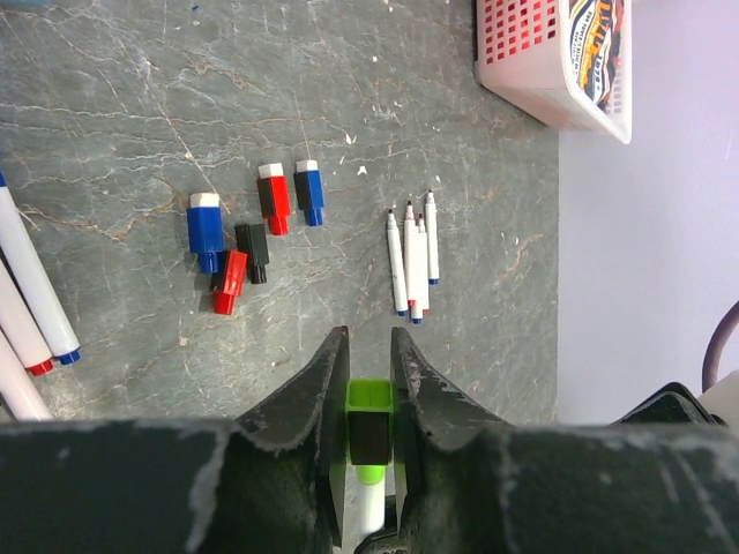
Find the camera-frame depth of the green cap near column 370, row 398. 4.7 in
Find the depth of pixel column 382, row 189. 14.0 in
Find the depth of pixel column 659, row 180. 26.6 in
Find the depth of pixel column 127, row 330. 8.0 in
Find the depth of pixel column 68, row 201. 7.3 in
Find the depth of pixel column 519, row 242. 23.2 in
